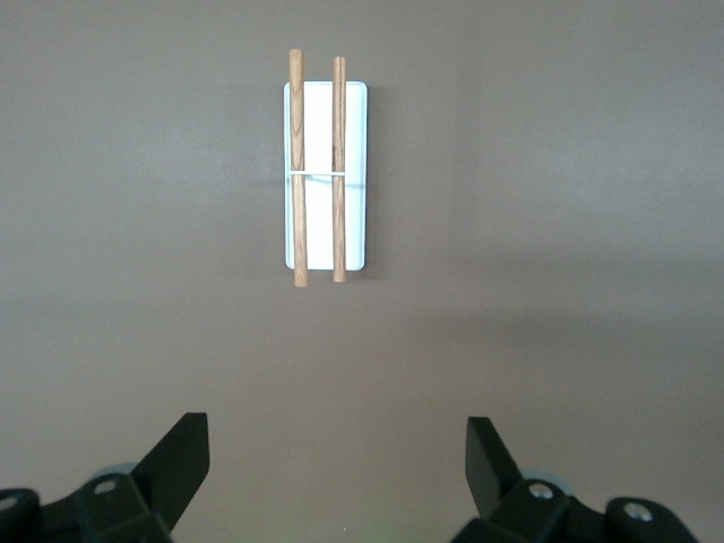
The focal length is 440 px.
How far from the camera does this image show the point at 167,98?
0.57 m

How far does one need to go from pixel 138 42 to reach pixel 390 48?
324 mm

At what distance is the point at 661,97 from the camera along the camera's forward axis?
21.70 inches

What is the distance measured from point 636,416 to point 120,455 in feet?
2.49

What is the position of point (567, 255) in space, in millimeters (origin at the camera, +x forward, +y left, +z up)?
(587, -271, 29)

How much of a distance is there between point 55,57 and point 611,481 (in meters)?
0.96

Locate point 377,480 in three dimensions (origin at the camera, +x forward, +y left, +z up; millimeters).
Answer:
(648, -17, -303)

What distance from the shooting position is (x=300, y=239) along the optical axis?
1.534 feet

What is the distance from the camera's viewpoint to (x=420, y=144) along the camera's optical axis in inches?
22.42

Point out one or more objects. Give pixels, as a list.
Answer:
- rack (325, 165)

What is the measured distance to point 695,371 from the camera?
60.7cm

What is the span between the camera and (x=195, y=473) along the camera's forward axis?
143mm

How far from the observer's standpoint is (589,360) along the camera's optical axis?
24.00 inches

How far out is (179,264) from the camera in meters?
0.60

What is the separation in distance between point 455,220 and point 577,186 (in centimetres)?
16.5

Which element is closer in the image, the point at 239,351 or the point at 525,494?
the point at 525,494

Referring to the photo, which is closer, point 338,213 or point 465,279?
point 338,213

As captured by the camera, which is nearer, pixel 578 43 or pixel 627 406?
pixel 578 43
